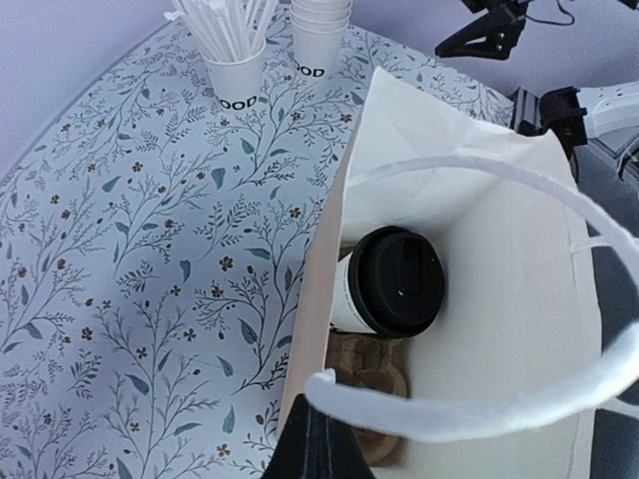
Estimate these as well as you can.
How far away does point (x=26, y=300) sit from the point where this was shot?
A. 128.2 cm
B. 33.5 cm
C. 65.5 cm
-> B. 33.5 cm
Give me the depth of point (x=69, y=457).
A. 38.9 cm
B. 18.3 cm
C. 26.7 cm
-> C. 26.7 cm
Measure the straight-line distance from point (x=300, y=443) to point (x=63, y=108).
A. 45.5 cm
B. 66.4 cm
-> B. 66.4 cm
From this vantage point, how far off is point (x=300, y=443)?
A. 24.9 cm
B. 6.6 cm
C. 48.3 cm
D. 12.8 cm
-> B. 6.6 cm
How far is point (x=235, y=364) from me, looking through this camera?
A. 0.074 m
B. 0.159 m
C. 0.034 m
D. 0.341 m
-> D. 0.341 m
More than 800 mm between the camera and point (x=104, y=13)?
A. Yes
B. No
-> B. No
